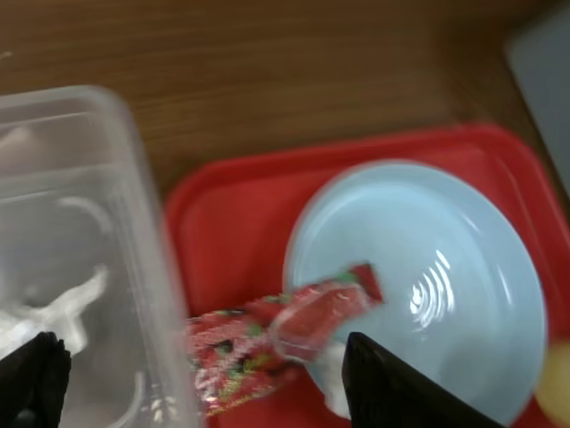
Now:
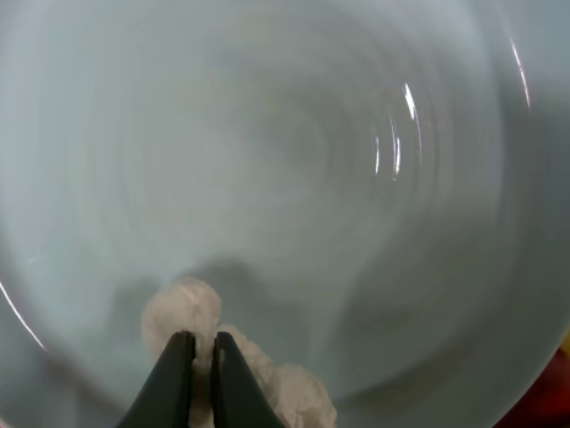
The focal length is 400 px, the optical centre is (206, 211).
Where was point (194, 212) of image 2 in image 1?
[384, 320]
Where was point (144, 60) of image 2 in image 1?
[369, 258]
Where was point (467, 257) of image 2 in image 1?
[501, 360]
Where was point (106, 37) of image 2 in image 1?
[356, 248]
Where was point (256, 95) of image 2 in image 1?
[408, 276]
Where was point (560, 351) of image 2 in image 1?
[554, 418]
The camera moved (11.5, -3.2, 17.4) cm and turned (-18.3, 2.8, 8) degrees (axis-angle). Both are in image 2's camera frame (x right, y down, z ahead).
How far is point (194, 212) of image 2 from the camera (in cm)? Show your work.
Match in image 1: (384, 320)
Lens distortion: small
With the camera's turn undone = (384, 320) rotated by (18.3, -2.8, -8) degrees = (361, 166)
Parallax in x = 361 − 194 = 167 px
Pixels from centre = 361 − 206 = 155 px
Depth = (focal length × move right − pixels from centre × move ahead) ÷ parallax = (400 × 11.5 − 155 × 17.4) ÷ 167 = (4600 − 2697) ÷ 167 = 1903 ÷ 167 = 11.4 cm
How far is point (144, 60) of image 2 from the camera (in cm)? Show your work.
Match in image 1: (369, 258)
Lens distortion: small
With the camera's turn undone = (369, 258) rotated by (18.3, -2.8, -8) degrees = (346, 107)
Parallax in x = 346 − 144 = 202 px
Pixels from centre = 346 − 206 = 140 px
Depth = (focal length × move right − pixels from centre × move ahead) ÷ parallax = (400 × 11.5 − 140 × 17.4) ÷ 202 = (4600 − 2436) ÷ 202 = 2164 ÷ 202 = 10.7 cm
